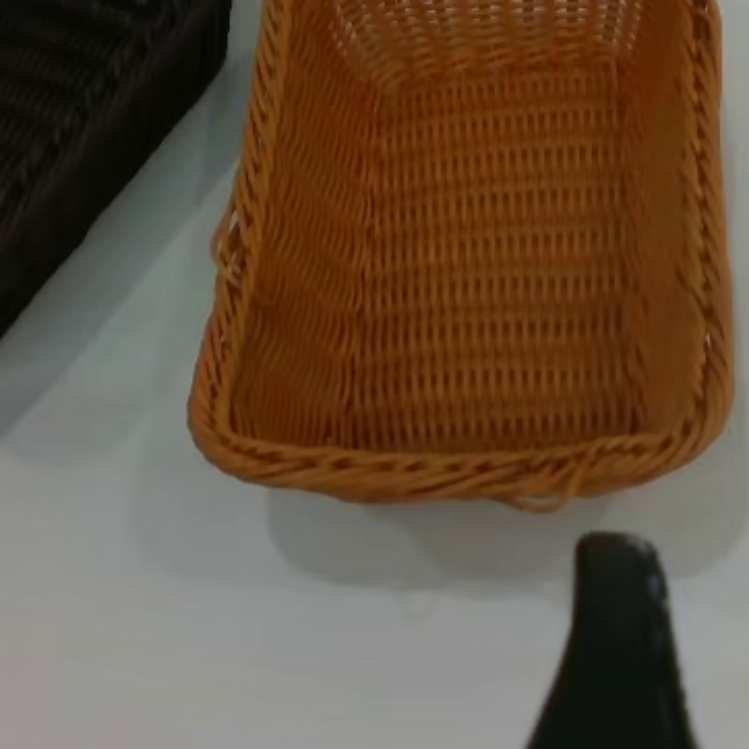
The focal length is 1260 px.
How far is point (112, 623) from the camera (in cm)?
50.8
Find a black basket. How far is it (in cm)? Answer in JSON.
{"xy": [13, 19], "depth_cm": 69.3}
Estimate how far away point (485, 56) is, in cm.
61.5
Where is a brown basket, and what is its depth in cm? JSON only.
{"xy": [472, 307], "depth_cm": 54.6}
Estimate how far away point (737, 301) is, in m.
0.534
